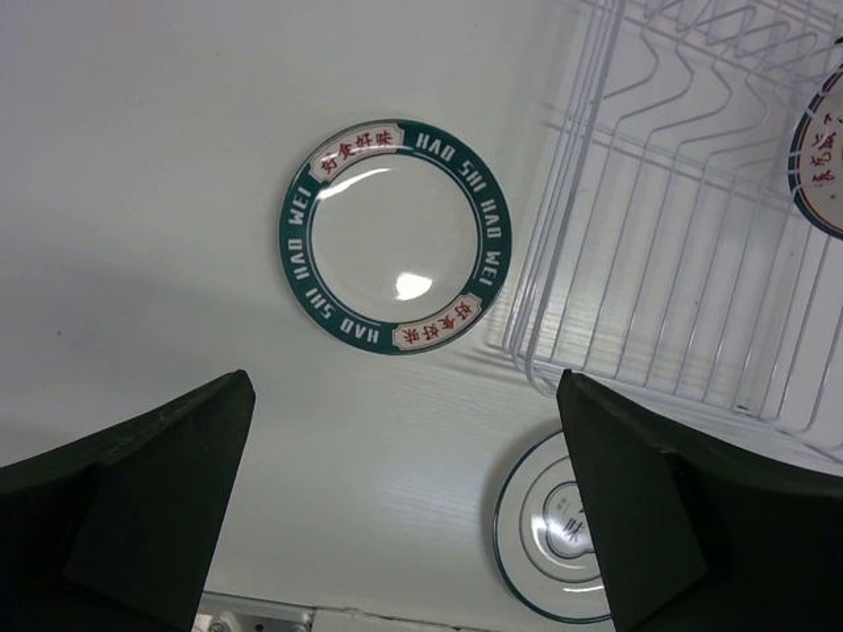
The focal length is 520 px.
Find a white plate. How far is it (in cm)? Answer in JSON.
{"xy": [397, 233], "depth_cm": 40.8}
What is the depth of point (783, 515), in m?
0.056
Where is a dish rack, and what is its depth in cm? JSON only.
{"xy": [677, 282], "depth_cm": 46.4}
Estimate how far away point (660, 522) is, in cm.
8.6
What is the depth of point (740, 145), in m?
0.468
